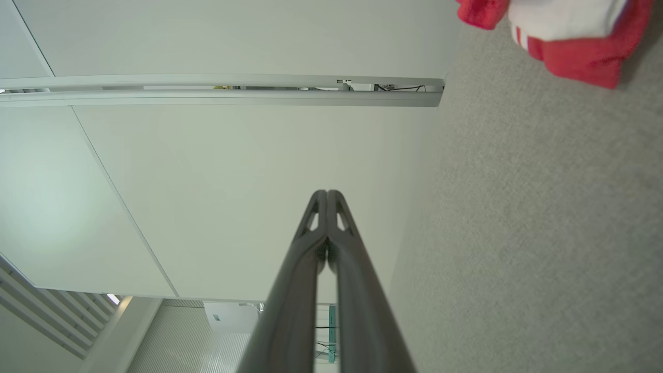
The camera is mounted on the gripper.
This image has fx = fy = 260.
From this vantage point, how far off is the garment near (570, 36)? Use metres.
Somewhere near 0.107 metres.
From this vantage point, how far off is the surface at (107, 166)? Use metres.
Somewhere near 0.855 metres.
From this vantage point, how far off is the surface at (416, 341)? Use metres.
Somewhere near 0.395 metres.
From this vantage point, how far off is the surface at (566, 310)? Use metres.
Somewhere near 0.140 metres.
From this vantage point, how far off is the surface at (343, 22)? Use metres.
Somewhere near 0.565 metres.
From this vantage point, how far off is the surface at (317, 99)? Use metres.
Somewhere near 0.669 metres.
